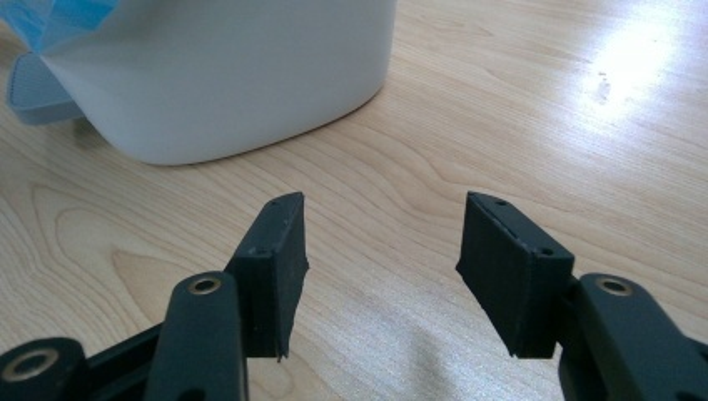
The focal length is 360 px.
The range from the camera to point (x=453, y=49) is 266 millimetres.
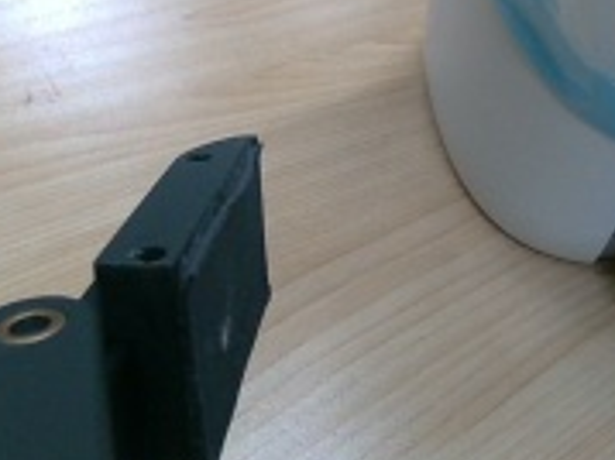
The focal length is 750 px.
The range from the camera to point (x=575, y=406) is 232 millimetres.
